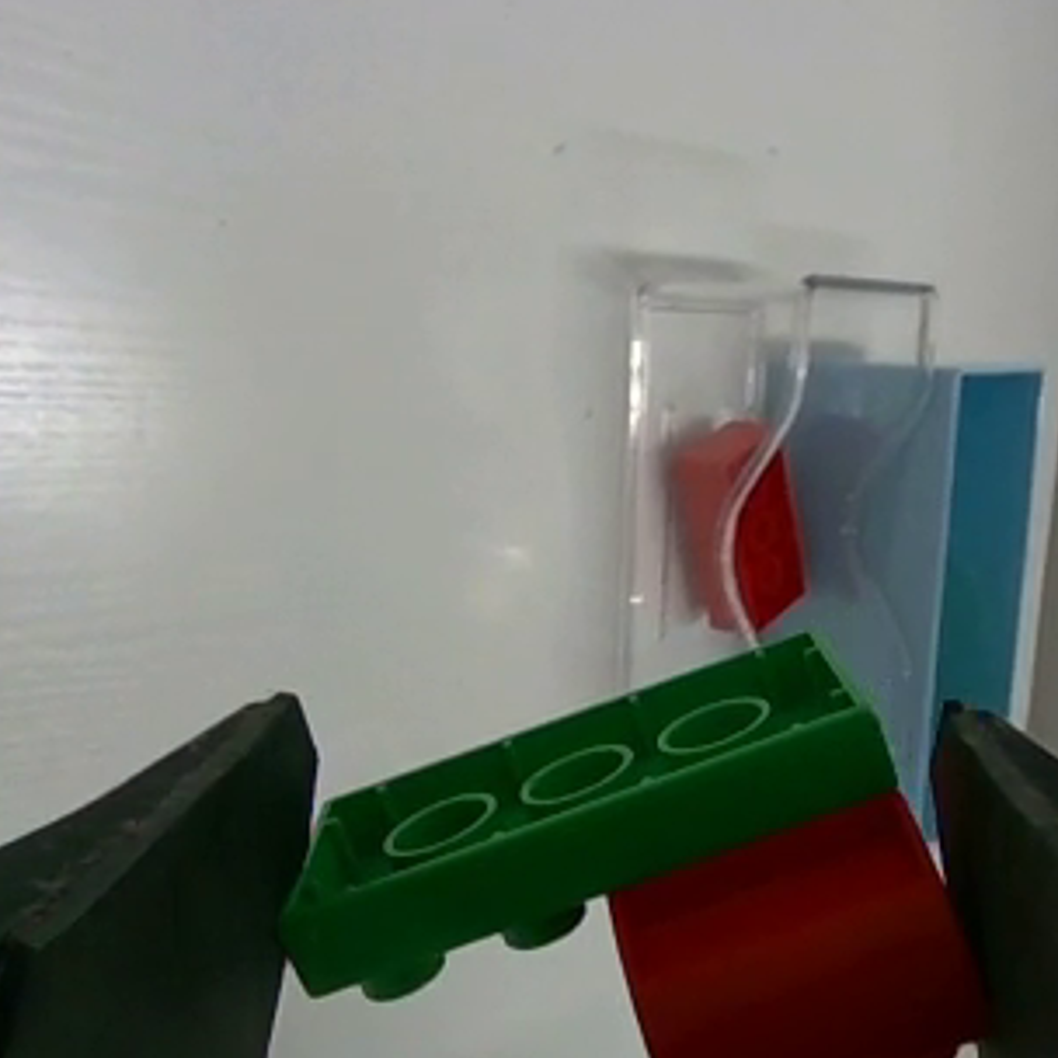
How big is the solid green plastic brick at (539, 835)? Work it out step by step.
True size ~ 6.1 cm
Endpoints: (282, 928), (872, 716)
Size in the image = sqrt((872 - 282)**2 + (928 - 716)**2) = 627 px
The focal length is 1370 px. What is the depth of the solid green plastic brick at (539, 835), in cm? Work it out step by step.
Depth = focal length * true size / size in the image = 1370 * 6.1 / 627 = 13.3 cm
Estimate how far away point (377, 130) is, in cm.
33.3
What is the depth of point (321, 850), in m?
0.139
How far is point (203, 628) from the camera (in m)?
0.313
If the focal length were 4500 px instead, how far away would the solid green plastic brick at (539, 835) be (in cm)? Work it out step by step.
Depth = focal length * true size / size in the image = 4500 * 6.1 / 627 = 43.8 cm
